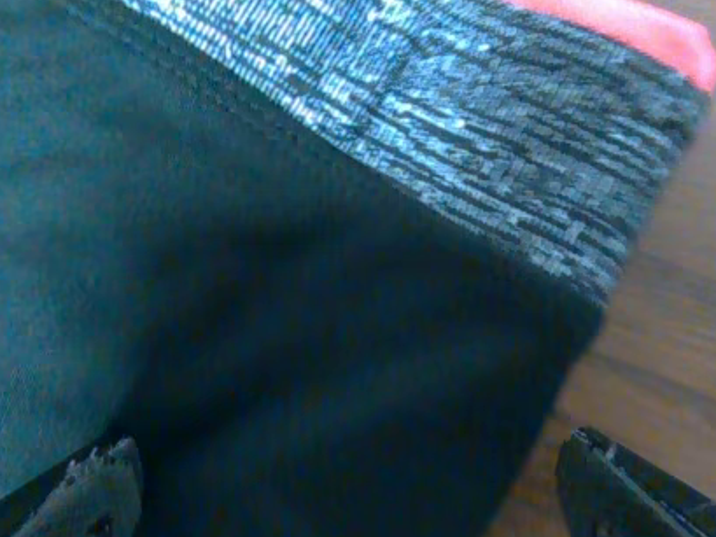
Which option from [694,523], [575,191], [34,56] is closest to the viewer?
[694,523]

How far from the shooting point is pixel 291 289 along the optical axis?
0.11 metres

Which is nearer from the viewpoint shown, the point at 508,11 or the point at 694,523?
the point at 694,523

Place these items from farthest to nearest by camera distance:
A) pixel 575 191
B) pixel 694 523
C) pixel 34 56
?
pixel 34 56 > pixel 575 191 > pixel 694 523

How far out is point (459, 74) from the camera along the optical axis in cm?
10.5

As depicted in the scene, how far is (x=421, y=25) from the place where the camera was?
0.11 meters

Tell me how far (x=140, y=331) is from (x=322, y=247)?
0.131ft

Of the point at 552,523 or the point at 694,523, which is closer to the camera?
the point at 694,523

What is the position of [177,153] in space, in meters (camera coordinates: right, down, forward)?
(-0.036, -0.023, 0.113)

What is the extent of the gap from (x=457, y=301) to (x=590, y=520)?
0.131ft

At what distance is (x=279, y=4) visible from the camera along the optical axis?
111mm

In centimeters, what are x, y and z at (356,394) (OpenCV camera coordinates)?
(0.0, 2.3, 10.4)

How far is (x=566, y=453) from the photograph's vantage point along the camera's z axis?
0.10m

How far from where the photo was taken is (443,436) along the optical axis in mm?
102

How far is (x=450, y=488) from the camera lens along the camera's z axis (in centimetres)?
10.1

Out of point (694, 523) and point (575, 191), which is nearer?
point (694, 523)

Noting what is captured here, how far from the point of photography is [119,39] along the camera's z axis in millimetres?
117

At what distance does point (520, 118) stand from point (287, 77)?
4.5 cm

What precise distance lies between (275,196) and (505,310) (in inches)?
1.84

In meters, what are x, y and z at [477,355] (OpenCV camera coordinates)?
(0.021, 0.016, 0.102)

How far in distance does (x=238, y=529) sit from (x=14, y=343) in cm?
5.9

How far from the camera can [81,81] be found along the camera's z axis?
0.12 meters

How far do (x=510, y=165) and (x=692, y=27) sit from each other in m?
0.04
